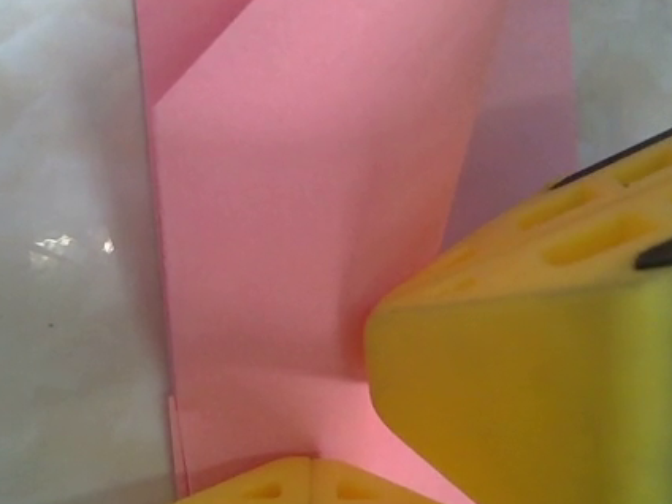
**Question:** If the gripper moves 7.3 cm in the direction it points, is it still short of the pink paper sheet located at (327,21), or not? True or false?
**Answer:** false

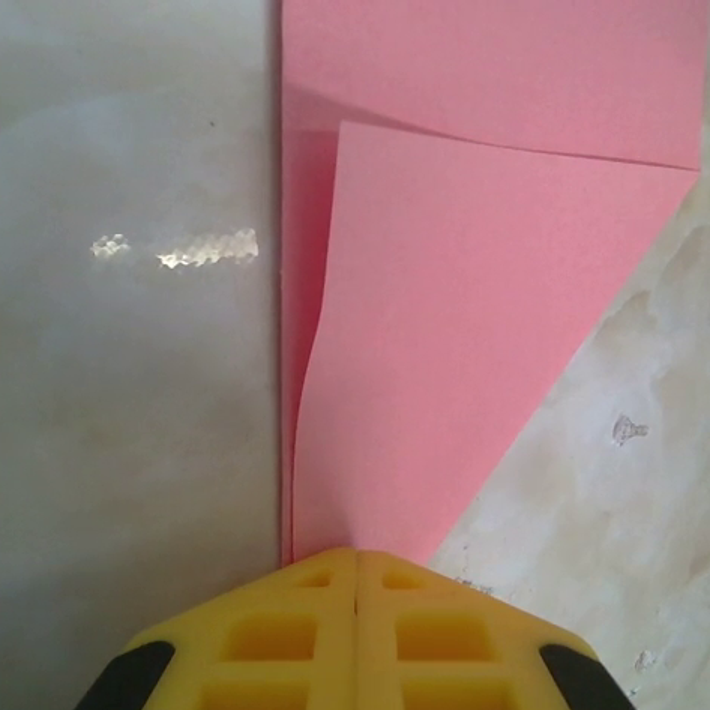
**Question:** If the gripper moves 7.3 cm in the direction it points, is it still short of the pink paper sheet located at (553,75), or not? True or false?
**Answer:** false

